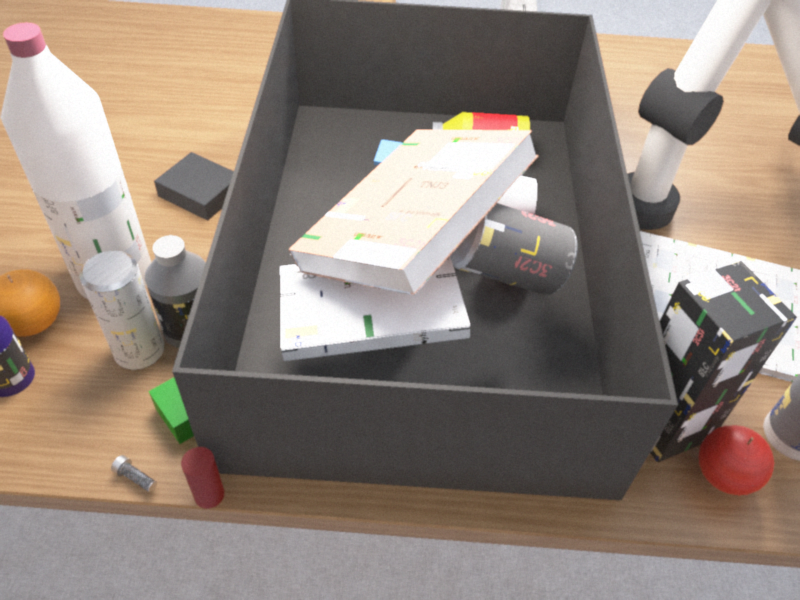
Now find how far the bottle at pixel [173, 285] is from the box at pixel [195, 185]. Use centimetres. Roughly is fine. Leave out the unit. 24
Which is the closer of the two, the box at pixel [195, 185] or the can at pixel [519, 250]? can
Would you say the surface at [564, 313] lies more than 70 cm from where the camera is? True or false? True
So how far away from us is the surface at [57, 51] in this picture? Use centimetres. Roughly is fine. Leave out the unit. 118
